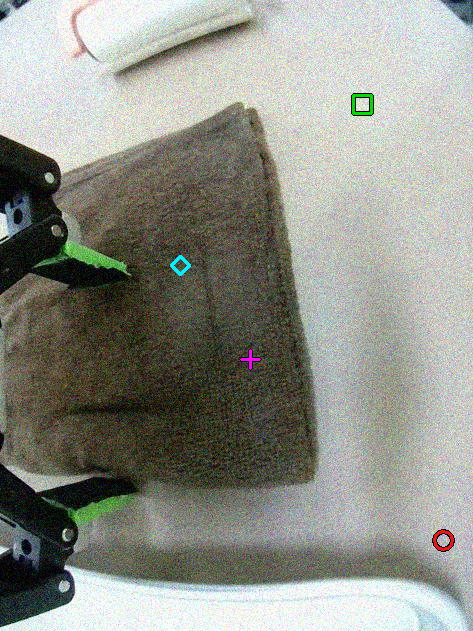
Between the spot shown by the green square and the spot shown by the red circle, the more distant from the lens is the spot shown by the green square.
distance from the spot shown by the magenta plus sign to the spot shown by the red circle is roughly 10 centimeters
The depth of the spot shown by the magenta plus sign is 13 centimeters.
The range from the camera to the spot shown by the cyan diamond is 14 centimeters.
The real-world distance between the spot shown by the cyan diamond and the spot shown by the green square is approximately 12 centimeters.
